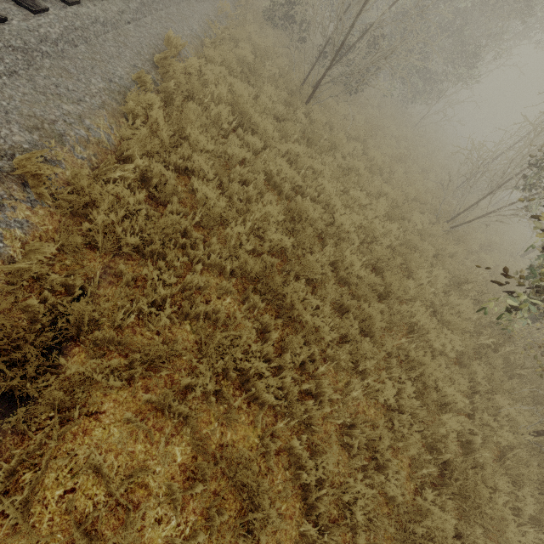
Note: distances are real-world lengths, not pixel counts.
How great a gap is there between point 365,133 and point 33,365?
1277cm

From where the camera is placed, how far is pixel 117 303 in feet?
10.9

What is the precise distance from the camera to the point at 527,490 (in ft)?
15.5

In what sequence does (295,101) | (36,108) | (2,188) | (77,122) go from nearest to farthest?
(2,188), (36,108), (77,122), (295,101)

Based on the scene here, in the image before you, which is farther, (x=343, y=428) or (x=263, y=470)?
(x=343, y=428)

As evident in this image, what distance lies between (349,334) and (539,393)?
20.0ft

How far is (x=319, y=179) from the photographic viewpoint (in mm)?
7156

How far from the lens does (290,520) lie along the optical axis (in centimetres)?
303

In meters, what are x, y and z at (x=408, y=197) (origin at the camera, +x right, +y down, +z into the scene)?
(5.15, -2.81, 10.27)

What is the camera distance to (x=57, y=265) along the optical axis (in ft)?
10.3

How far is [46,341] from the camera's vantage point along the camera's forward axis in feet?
8.79

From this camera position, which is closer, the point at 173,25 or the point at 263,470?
the point at 263,470

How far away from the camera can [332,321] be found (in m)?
4.52

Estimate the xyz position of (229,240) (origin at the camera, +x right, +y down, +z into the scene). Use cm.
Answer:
(-69, -52, 440)

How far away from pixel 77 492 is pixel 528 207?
39.1 feet

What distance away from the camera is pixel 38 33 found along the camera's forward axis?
4.18 metres

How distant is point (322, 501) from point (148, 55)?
8.44 meters

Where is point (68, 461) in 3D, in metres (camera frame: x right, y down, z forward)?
(-1.80, 1.68, 2.40)

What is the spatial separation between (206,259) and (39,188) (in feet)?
6.85

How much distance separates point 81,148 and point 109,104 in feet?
3.96

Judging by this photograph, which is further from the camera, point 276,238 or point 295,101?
point 295,101

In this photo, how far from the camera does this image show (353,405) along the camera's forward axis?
433cm

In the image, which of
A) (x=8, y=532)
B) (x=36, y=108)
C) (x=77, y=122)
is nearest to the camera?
(x=8, y=532)
